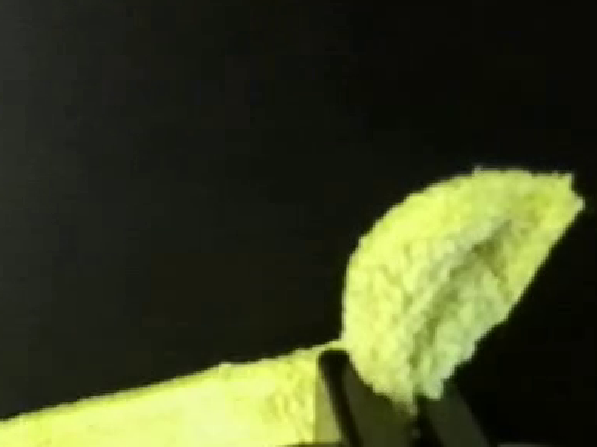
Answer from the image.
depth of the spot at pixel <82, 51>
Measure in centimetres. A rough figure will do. 23
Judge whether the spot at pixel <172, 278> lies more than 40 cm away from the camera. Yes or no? No
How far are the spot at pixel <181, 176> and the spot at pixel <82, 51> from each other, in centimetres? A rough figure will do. 3
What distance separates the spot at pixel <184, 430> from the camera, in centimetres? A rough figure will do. 23
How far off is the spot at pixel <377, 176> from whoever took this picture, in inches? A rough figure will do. 9
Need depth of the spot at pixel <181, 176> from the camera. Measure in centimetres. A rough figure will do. 24
